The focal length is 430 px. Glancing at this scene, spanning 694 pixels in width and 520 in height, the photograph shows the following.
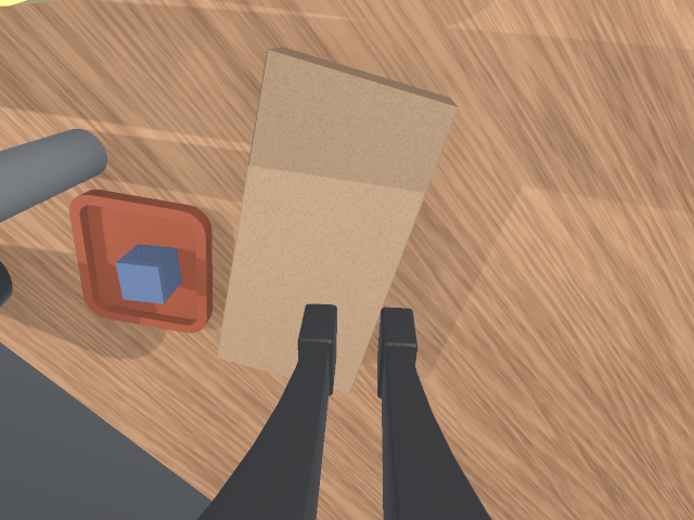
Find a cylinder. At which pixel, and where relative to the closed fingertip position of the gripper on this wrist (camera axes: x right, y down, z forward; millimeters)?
[47,169], offset (-154, -65, 101)

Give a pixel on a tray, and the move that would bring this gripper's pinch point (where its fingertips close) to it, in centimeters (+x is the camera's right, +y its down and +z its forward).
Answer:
(127, 228), offset (-14.6, -4.0, 16.5)

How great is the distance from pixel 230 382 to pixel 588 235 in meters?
0.274

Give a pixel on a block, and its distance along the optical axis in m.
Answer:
[149,273], 0.265 m

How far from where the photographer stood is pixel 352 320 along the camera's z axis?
0.260 m

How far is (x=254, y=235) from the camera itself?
24.0 cm

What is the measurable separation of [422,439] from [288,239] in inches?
6.85

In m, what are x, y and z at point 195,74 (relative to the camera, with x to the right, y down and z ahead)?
(-0.083, -0.102, 0.237)

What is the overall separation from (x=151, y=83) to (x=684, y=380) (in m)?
0.393

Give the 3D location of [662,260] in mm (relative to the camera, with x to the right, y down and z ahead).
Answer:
(190, 0, 262)

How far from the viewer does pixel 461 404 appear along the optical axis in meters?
0.331

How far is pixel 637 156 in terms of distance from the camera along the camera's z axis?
23.6cm

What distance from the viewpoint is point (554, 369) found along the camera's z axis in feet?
1.008

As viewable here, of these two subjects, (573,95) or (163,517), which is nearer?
(573,95)

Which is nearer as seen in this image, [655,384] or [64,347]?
[655,384]

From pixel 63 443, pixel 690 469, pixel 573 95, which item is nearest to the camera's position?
pixel 573 95

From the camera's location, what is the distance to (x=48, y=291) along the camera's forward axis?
31.7 centimetres

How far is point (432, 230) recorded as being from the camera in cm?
26.7

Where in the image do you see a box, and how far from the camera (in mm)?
[326,206], 228 mm

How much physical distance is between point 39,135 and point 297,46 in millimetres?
168

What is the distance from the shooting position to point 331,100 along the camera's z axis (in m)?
0.203
